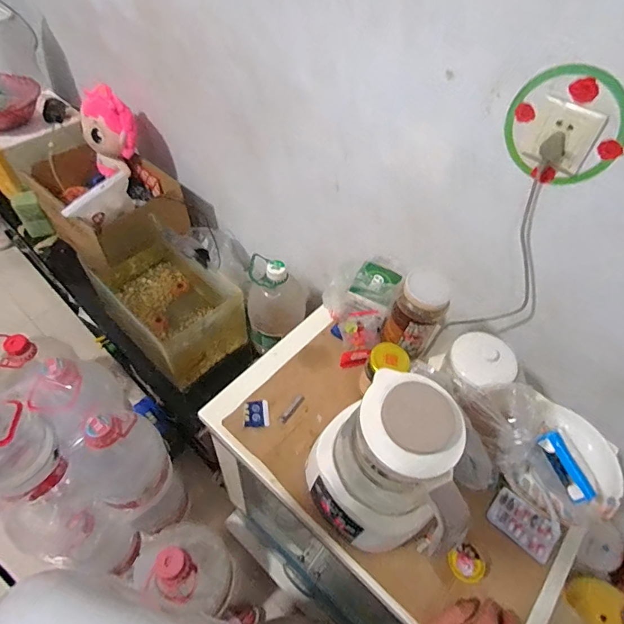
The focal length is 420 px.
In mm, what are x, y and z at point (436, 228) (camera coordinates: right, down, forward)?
(238, -160, 803)

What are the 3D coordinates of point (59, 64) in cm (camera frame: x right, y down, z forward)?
(-91.0, -89.2, 151.1)

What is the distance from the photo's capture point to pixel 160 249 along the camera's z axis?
4.229ft

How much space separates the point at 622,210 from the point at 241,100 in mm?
849

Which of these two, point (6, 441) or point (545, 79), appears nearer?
point (545, 79)

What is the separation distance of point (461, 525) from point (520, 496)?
0.234 metres

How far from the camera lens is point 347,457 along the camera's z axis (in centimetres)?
51.7

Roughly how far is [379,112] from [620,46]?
0.376 metres

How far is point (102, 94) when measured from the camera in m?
1.171

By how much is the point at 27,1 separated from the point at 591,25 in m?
1.613

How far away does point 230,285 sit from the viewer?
1068mm

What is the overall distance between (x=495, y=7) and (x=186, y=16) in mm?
759

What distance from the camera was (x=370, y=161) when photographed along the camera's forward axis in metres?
0.862

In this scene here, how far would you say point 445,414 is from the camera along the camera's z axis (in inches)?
17.08

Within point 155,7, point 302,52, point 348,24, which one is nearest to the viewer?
point 348,24

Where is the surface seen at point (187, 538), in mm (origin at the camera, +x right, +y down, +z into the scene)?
(-304, 555, 1028)

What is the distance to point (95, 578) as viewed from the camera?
0.866m

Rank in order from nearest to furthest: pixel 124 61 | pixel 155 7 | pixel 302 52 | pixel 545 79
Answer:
pixel 545 79 < pixel 302 52 < pixel 155 7 < pixel 124 61

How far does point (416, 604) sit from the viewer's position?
21.29 inches

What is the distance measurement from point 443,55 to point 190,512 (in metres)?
1.327

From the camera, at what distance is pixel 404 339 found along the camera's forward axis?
26.55 inches

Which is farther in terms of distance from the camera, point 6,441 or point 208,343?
point 208,343

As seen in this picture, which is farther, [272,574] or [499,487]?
[272,574]
